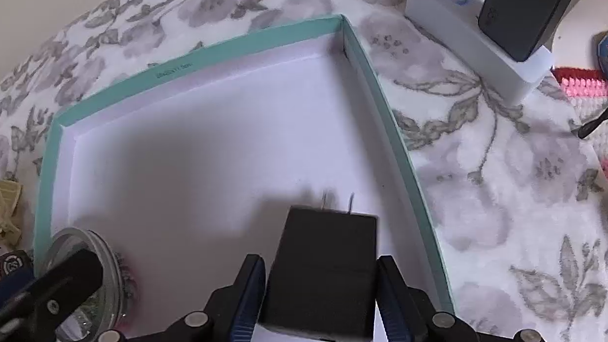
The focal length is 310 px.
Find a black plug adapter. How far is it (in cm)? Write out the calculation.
Pixel: (322, 277)
Opposite edges: (271, 268), (375, 281)
Size in the image = √((375 - 271)² + (281 - 268)²) = 105 px
Real size ≈ 3.8 cm
Distance from the camera = focal length × real size / size in the image = 310 × 3.8 / 105 = 11.2 cm
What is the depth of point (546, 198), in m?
0.148
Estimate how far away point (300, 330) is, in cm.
9.7
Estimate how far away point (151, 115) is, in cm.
18.7
